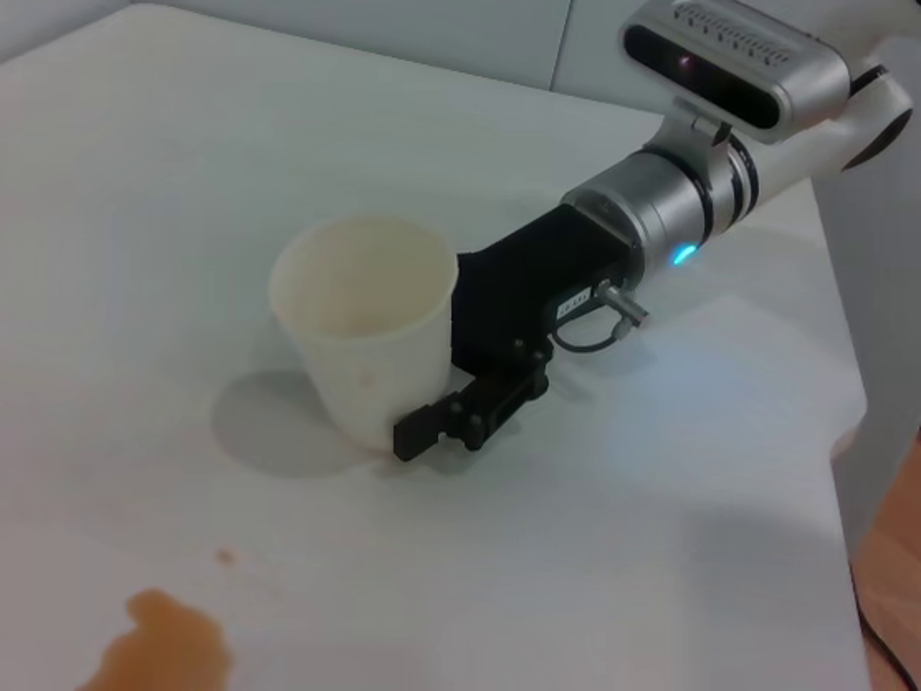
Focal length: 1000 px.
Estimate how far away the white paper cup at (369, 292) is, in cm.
40.8
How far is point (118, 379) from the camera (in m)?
0.442
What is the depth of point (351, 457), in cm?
42.0
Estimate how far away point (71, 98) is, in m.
0.704
